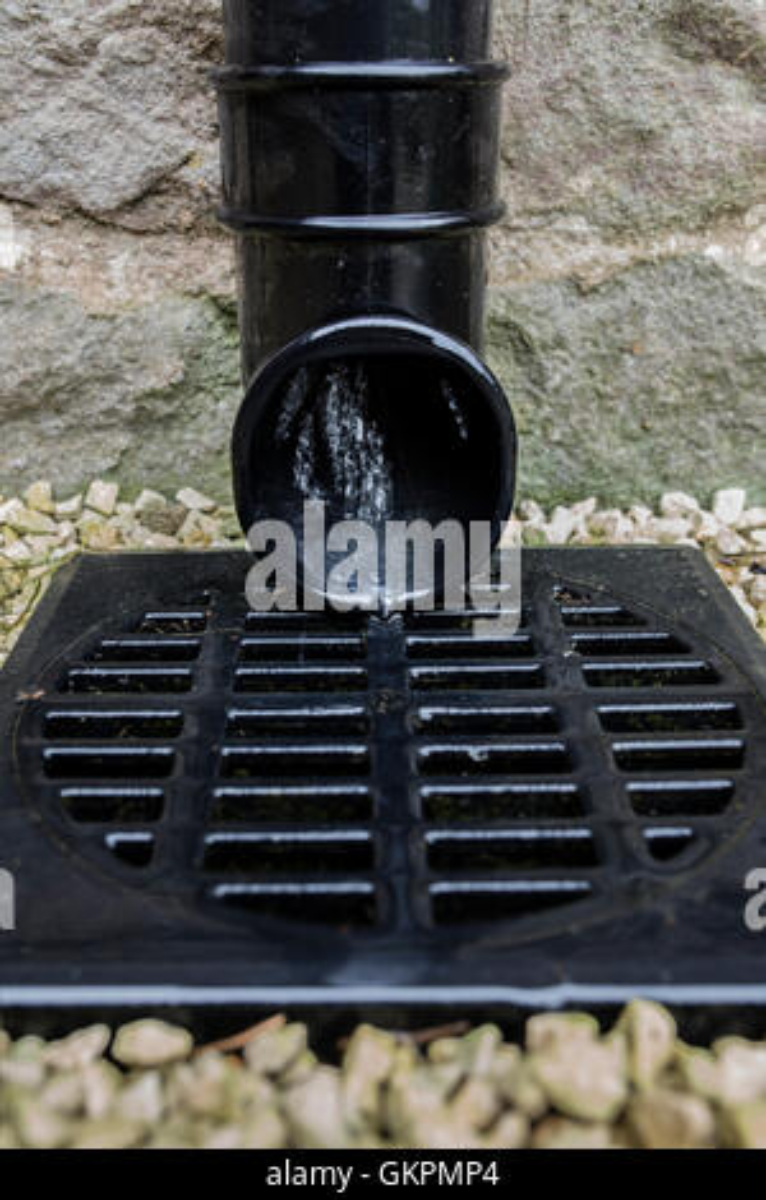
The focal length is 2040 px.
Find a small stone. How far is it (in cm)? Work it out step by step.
Position in the image: (583, 1076)
Edge pixels: (532, 1055), (626, 1094)
Apparent size = sqrt((626 - 532)**2 + (1094 - 1055)**2) = 102 px
True size ~ 2.2 cm
Distance from the camera = focal length * true size / apparent size = 2040 * 2.2 / 102 = 44.0 cm
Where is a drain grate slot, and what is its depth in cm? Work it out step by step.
Position in the image: (289, 851)
Edge pixels: (205, 854), (374, 851)
Apparent size = sqrt((374 - 205)**2 + (854 - 851)**2) = 169 px
True size ~ 4.2 cm
Distance from the camera = focal length * true size / apparent size = 2040 * 4.2 / 169 = 50.7 cm
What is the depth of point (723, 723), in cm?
56.6
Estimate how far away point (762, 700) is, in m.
0.574
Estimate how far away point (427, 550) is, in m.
0.648
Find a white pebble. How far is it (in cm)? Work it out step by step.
Position in the image: (151, 1045)
Edge pixels: (113, 1045), (192, 1042)
Apparent size = sqrt((192 - 113)**2 + (1045 - 1042)**2) = 79 px
True size ~ 1.8 cm
Distance from the camera = focal length * true size / apparent size = 2040 * 1.8 / 79 = 46.5 cm
